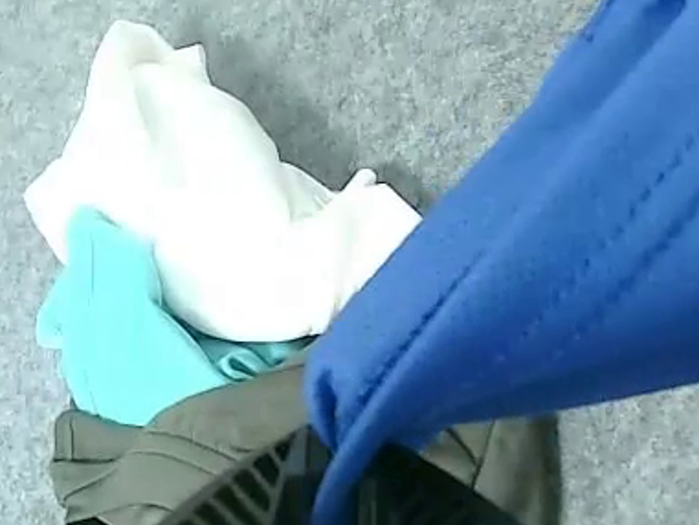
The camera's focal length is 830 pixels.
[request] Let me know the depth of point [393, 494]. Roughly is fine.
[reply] 11 centimetres.
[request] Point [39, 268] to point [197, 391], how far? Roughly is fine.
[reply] 21 centimetres.
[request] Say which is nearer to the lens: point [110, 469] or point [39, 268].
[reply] Point [110, 469].
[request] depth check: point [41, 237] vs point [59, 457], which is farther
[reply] Point [41, 237].
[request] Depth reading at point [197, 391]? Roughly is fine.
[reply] 28 centimetres.
